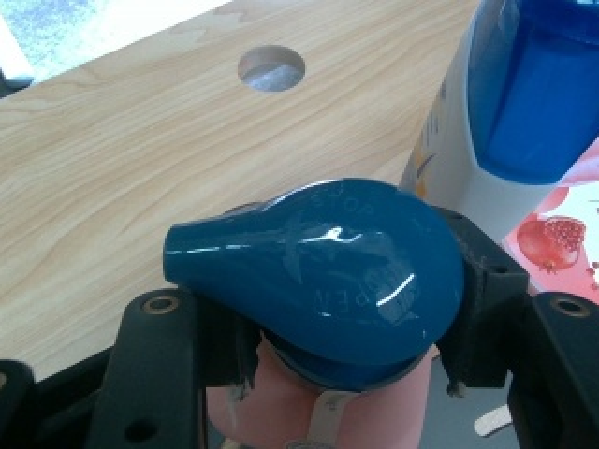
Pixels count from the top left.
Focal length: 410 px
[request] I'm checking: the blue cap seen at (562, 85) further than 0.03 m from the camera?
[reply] Yes.
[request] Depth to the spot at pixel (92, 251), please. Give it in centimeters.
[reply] 22.7 cm from the camera.
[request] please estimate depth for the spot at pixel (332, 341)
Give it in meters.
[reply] That's 0.074 m.
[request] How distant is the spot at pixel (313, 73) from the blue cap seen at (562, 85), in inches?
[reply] I get 9.3 in.
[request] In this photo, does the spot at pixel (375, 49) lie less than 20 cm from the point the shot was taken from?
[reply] No.
